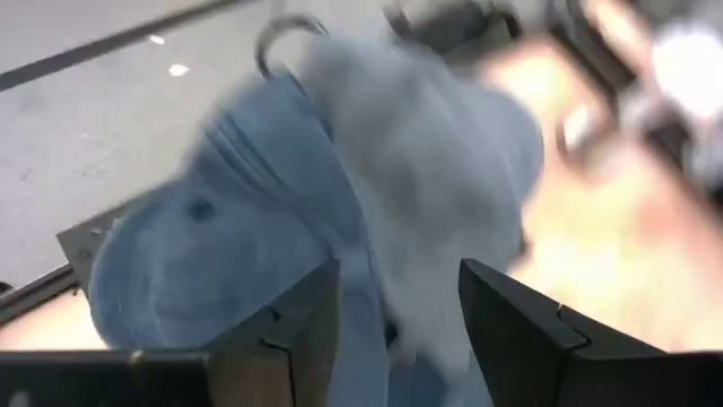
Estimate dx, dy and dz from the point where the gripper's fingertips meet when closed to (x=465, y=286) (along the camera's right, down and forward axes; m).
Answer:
(0.017, 0.002, -0.011)

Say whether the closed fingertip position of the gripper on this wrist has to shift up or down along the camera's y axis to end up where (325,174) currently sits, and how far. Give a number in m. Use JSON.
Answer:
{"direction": "up", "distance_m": 0.034}

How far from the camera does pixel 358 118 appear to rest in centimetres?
18.3

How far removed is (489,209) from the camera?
0.587ft

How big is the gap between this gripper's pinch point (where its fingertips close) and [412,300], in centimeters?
6.9

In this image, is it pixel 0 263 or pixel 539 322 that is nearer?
pixel 539 322

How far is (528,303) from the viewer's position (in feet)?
0.243

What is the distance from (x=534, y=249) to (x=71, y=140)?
5.038 ft

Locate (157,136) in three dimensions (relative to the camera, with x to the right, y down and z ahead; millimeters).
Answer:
(-762, -262, 1339)

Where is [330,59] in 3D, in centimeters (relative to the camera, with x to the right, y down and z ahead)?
(-1.8, -7.7, 19.0)

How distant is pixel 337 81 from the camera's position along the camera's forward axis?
18.6 centimetres

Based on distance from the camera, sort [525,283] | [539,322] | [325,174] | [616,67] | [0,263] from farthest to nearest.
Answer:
[0,263]
[616,67]
[525,283]
[325,174]
[539,322]

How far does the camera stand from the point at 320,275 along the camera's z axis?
0.302 ft

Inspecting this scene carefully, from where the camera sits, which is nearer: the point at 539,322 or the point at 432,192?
the point at 539,322

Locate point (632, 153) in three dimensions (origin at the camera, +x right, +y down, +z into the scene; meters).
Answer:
(0.408, -0.082, 0.552)

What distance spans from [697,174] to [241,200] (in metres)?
0.670

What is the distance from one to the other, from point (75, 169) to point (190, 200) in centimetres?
143.8

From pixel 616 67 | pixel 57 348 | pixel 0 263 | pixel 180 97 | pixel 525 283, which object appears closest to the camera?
pixel 57 348

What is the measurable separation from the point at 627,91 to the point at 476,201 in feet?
1.860

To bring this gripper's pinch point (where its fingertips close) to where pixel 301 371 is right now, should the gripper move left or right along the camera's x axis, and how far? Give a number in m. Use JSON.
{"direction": "left", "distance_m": 0.021}

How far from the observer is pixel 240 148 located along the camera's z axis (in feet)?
0.514

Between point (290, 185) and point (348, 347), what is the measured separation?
8.6cm

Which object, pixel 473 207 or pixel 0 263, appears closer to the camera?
pixel 473 207

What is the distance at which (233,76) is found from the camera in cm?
146.9

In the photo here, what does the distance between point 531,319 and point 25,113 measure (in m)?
1.801

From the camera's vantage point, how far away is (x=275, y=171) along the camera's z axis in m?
0.158

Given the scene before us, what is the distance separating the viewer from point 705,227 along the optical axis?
20.73 inches
